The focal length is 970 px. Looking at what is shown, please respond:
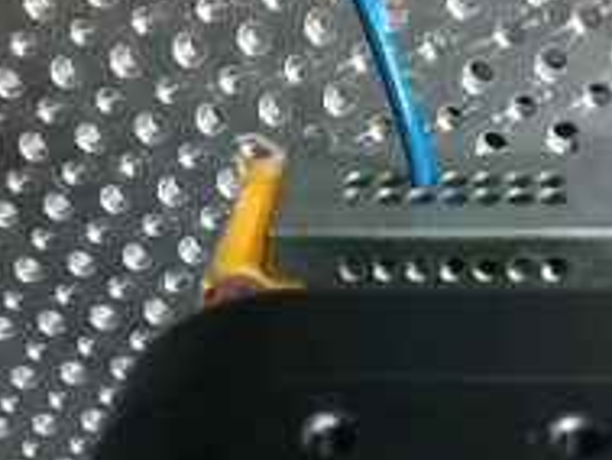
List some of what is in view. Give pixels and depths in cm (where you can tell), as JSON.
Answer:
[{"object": "grey connector", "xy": [461, 244], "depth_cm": 11.5}, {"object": "blue cable", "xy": [374, 21]}]

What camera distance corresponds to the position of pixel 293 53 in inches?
10.78

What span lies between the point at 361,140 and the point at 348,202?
0.519 feet

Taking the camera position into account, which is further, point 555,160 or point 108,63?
point 108,63

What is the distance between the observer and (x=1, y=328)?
1.161ft

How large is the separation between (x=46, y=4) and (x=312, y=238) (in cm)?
20.3

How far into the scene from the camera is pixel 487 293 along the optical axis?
0.092 meters

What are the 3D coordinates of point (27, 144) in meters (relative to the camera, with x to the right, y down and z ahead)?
(-0.085, -0.026, 0.315)

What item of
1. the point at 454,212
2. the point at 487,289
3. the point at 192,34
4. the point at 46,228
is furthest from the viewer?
the point at 46,228

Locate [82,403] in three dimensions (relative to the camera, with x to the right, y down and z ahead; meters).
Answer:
(-0.078, 0.062, 0.354)

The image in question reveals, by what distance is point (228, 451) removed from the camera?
7.7 cm

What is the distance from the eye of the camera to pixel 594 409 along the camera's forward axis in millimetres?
76

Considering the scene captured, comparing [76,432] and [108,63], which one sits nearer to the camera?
[108,63]

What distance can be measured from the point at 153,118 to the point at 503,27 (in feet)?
0.355

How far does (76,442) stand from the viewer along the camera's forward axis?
0.367 m

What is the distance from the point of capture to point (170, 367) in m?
0.090

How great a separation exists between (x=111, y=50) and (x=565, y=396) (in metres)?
0.235

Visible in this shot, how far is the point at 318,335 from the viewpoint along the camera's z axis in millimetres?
89
